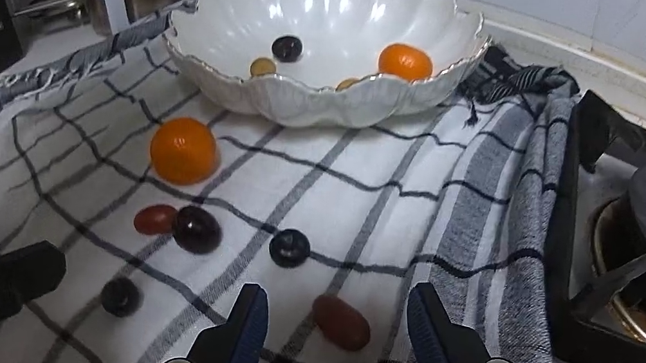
> The red grape tomato — how wide is it in reality?
It's about 2.0 cm across.
> Along the viewing direction, how far away is the red grape tomato?
It's roughly 17.4 cm from the lens.
